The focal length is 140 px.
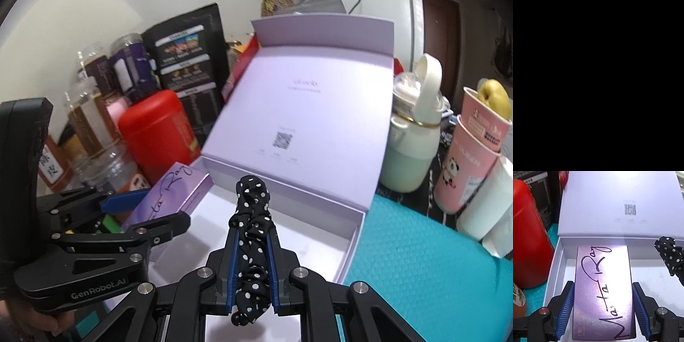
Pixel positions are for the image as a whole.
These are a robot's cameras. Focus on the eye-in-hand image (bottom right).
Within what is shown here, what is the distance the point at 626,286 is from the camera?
11.3 cm

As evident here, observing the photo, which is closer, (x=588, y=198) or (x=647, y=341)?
(x=647, y=341)

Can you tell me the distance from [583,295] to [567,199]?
0.163 meters

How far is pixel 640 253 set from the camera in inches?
9.05

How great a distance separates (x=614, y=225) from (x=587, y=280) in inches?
4.47

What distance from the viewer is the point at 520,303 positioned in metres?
0.159

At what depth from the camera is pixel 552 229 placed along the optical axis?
0.289 m

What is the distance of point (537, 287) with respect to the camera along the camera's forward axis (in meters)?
0.212

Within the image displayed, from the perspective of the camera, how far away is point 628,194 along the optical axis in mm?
208

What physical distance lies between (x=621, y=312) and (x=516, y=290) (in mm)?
145

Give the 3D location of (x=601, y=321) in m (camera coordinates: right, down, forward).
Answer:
(0.003, 0.051, 0.098)

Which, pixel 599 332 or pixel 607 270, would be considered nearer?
pixel 599 332

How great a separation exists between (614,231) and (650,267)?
97 mm

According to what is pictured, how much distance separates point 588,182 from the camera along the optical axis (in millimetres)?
210

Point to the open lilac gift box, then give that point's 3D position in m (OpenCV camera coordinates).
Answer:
(624, 196), at (0.043, -0.098, 0.207)

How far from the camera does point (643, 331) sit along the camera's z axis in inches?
2.97

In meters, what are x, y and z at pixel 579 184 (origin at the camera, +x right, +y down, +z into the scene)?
(-0.033, -0.123, 0.210)

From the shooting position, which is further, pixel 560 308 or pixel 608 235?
pixel 608 235

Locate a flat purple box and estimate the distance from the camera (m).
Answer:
[604, 290], 0.112 m
